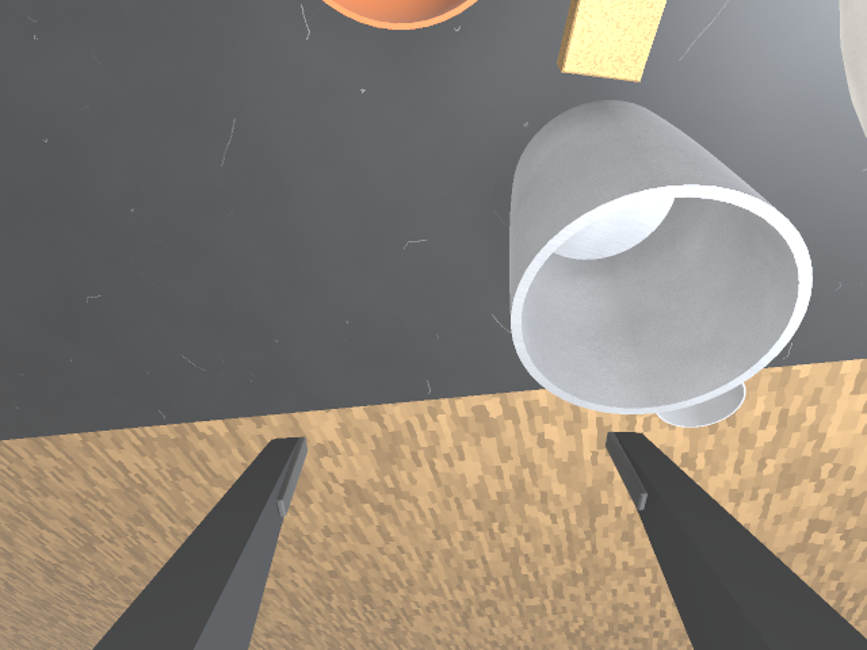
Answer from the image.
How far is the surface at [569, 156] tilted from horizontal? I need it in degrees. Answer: Approx. 89 degrees
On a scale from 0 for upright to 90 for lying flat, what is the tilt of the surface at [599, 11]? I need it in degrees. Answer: Approx. 90 degrees
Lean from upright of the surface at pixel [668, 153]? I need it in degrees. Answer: Approx. 1 degree
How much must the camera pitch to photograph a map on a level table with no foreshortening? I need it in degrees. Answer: Approx. 38 degrees
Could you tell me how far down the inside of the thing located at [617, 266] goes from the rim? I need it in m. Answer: Approx. 0.114 m
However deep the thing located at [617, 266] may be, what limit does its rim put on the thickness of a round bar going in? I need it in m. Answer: Approx. 0.088 m
